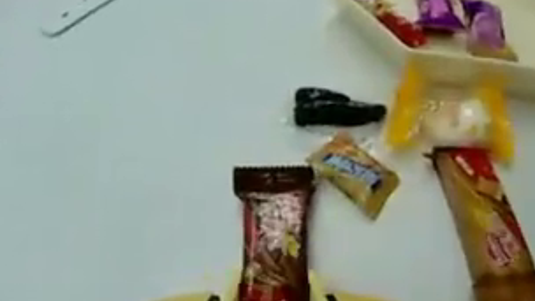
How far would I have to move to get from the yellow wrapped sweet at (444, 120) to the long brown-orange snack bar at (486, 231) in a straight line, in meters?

That's roughly 0.061 meters.

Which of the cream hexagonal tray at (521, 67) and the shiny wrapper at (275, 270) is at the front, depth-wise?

That's the shiny wrapper.

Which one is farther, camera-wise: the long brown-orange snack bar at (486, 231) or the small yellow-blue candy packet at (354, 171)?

The small yellow-blue candy packet.

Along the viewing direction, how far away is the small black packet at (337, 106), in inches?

The small black packet at (337, 106) sits about 7.8 inches away.

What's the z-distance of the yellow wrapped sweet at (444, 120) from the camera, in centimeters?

That's 17.3 centimeters.

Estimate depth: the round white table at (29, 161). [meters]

Roughly 0.207 meters.

